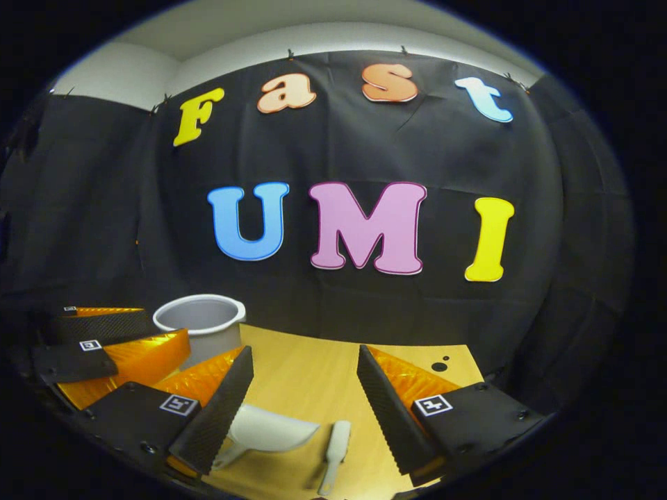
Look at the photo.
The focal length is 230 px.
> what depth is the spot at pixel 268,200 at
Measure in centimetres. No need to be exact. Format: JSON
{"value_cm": 53}
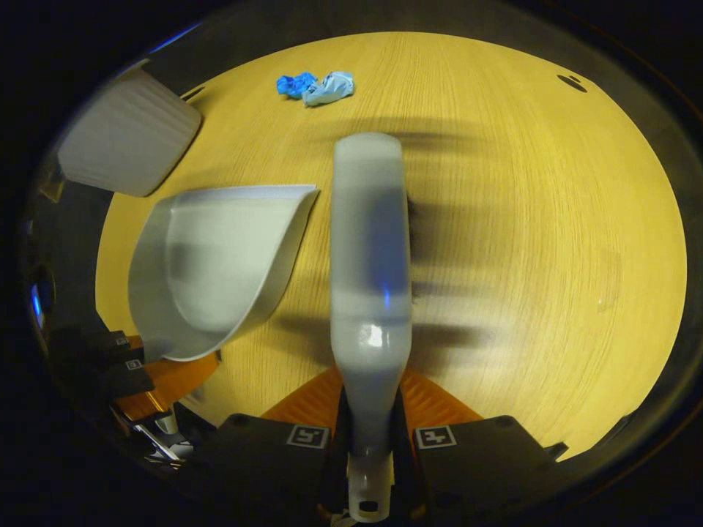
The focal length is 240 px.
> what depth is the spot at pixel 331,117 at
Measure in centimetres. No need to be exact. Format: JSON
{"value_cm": 17}
